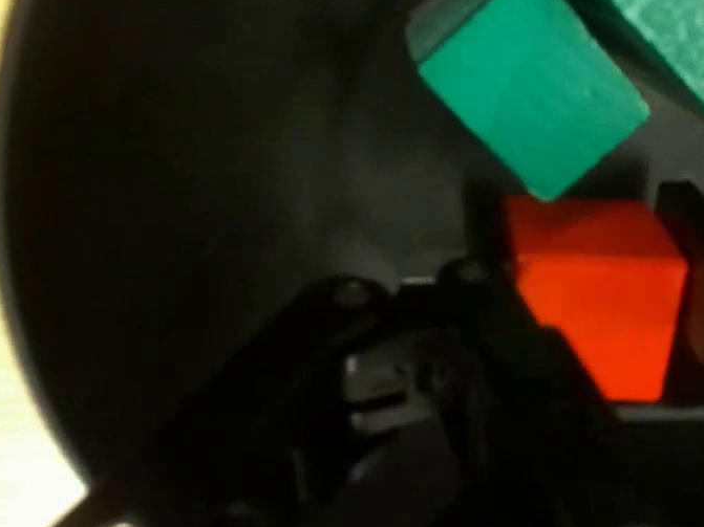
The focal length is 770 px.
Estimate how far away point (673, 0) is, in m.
0.11
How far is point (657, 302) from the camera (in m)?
0.14
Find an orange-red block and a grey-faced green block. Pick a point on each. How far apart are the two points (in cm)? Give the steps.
Orange-red block: pixel (602, 269), depth ≈ 14.0 cm
Grey-faced green block: pixel (514, 63), depth ≈ 12.0 cm
Difference in the image plane ≈ 3.8 cm
Depth difference = 14.0 - 12.0 = 2.0 cm
Distance = sqrt(difference in the image plane^2 + depth difference^2) = sqrt(3.8^2 + 2.0^2) = 4.3 cm
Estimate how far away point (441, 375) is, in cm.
12.1
